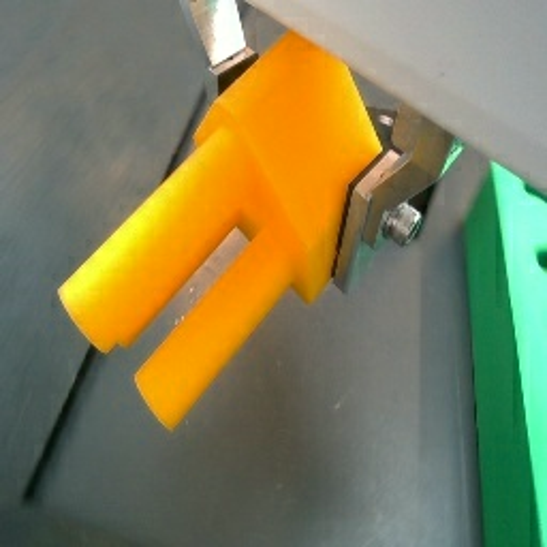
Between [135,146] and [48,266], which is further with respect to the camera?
[135,146]

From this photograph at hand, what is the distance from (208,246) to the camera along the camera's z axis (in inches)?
4.49

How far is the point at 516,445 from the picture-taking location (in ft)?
0.542

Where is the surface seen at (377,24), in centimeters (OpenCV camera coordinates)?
(2.2, -3.7, 6.6)

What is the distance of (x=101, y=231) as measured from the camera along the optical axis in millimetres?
254

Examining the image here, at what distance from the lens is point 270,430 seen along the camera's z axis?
8.34 inches

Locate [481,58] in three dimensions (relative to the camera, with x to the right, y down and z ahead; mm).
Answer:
(36, -27, 56)

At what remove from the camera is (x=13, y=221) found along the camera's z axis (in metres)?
0.217

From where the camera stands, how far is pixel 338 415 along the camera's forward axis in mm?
214

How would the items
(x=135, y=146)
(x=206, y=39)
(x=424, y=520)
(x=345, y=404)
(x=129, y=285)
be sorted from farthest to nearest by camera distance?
(x=135, y=146) → (x=345, y=404) → (x=424, y=520) → (x=206, y=39) → (x=129, y=285)

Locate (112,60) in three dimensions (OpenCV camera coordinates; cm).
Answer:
(-13.7, -14.3, 29.4)

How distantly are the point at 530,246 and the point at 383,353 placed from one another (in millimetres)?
102

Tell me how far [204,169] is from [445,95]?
0.237 feet

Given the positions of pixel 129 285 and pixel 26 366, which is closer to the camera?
pixel 129 285

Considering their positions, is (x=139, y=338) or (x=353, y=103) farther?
(x=139, y=338)

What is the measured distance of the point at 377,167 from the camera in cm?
11.1

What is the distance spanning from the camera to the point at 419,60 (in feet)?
0.206

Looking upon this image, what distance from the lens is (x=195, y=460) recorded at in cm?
20.6

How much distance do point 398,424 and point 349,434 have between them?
3.2 centimetres

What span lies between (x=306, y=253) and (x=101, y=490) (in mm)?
176

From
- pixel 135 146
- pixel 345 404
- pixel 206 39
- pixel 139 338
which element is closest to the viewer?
pixel 206 39

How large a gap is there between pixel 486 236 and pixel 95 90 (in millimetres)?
315
